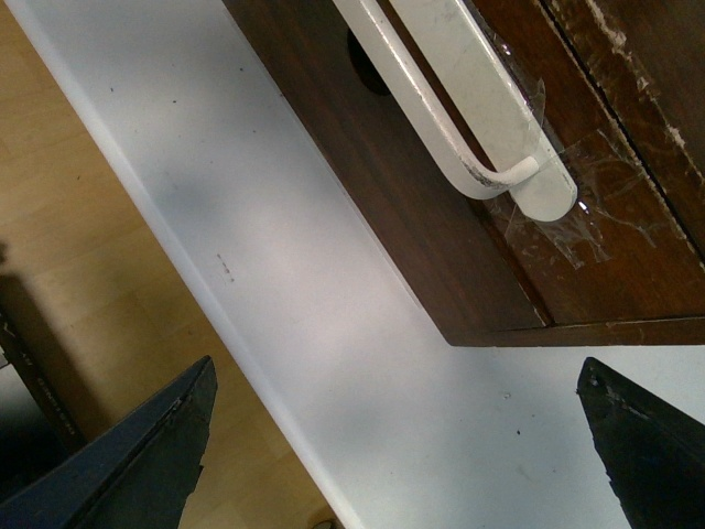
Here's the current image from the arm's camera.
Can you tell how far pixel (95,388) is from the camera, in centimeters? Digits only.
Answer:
89.0
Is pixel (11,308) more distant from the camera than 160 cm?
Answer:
no
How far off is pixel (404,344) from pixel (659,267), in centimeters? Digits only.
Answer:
18.8
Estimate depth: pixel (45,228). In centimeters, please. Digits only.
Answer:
91.2
